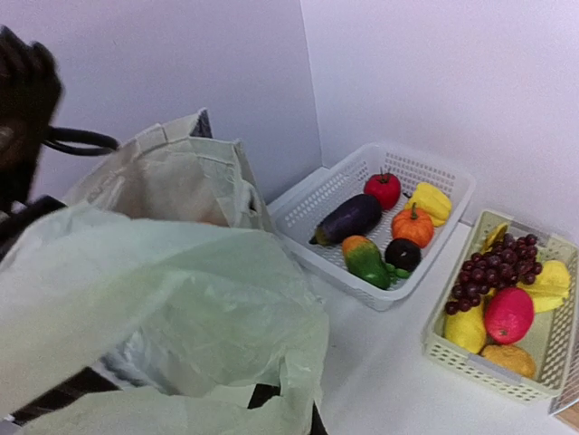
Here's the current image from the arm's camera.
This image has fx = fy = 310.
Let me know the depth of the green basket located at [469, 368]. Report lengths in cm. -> 32.7 cm
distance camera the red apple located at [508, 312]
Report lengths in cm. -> 32.1 cm
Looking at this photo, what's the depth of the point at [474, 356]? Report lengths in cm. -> 30.3 cm
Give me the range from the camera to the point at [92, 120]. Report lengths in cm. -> 40.3 cm
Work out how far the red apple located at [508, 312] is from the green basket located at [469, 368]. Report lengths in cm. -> 9.0 cm
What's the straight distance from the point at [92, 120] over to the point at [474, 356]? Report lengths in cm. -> 62.2 cm
